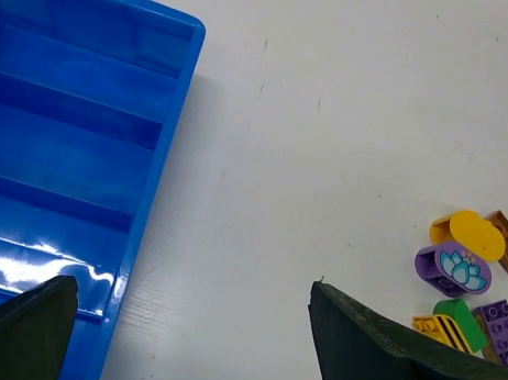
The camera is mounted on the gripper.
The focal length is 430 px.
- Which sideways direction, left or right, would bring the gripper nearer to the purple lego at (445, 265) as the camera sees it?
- right
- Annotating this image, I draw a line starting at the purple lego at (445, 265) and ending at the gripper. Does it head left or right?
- left
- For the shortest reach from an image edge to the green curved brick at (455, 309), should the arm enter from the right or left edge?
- right
